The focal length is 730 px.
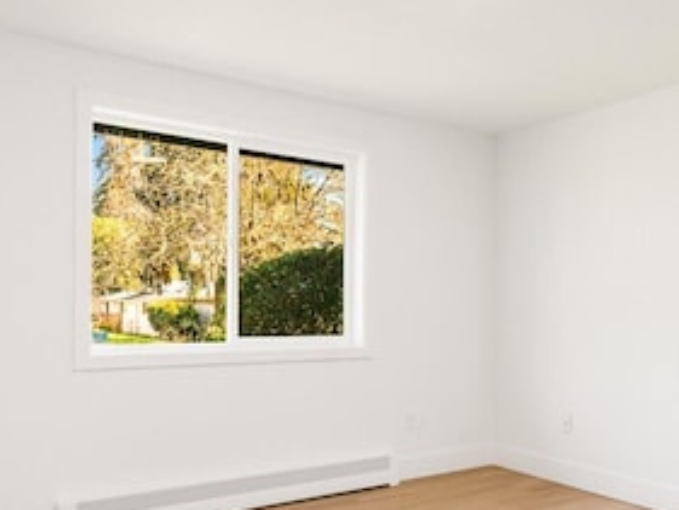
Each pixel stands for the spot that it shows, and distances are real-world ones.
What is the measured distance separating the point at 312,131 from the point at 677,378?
2494 mm

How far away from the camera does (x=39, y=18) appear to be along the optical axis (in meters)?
3.44

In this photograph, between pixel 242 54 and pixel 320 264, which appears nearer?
pixel 242 54

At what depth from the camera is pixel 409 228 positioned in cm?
468

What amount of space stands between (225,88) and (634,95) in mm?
2266

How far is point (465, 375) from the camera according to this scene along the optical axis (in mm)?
4809

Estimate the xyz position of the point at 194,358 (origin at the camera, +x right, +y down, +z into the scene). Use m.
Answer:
(-0.72, 0.55, 3.98)

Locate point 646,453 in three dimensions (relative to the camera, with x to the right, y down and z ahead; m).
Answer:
(1.71, 1.10, 3.75)

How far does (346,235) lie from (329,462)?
138 centimetres

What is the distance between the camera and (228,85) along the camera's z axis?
4.15m

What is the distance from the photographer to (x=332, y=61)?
12.3 ft

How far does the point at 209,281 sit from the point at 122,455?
102 cm

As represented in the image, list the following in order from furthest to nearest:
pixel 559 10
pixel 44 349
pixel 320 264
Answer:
pixel 320 264
pixel 44 349
pixel 559 10

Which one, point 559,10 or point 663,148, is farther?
point 663,148

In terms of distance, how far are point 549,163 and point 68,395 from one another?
119 inches

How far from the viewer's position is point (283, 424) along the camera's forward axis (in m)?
4.19

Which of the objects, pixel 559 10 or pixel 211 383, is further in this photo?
pixel 211 383

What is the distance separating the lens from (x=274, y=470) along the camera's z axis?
160 inches

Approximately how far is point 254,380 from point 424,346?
3.74ft

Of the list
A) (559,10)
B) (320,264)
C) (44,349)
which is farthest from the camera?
(320,264)

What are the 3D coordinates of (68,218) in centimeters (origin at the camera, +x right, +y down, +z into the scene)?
(-123, -16, 374)

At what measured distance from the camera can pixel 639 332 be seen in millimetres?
3858

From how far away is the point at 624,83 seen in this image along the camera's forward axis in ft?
12.4
